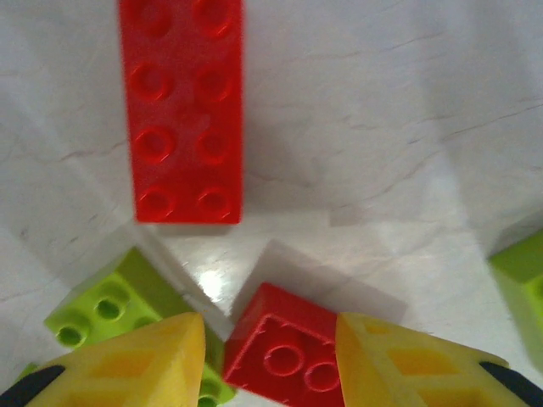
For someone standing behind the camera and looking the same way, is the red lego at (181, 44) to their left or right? left
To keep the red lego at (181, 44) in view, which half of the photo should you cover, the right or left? right
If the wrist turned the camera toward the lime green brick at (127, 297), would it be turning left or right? left
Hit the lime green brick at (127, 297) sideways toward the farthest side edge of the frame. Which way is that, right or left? right
